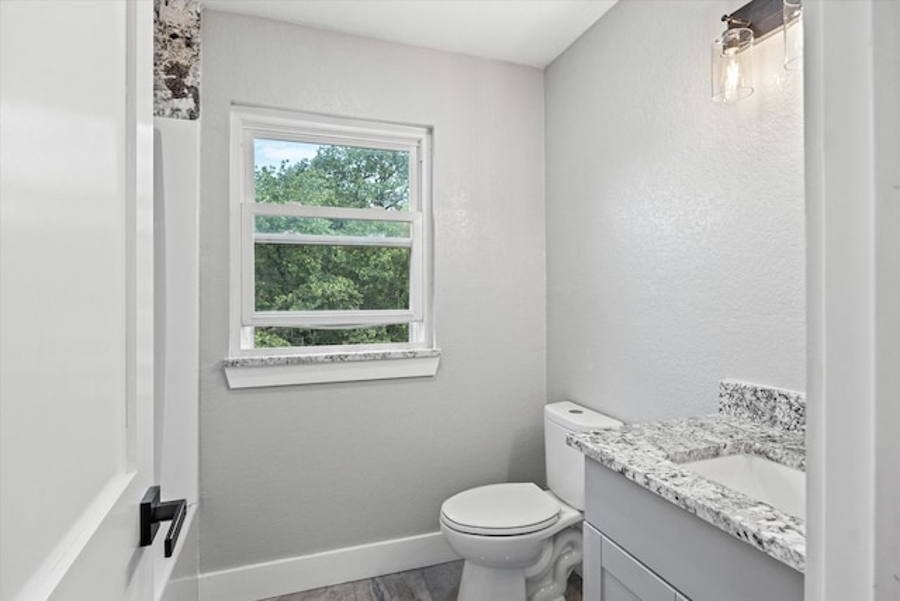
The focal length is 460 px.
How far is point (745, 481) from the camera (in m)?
1.081
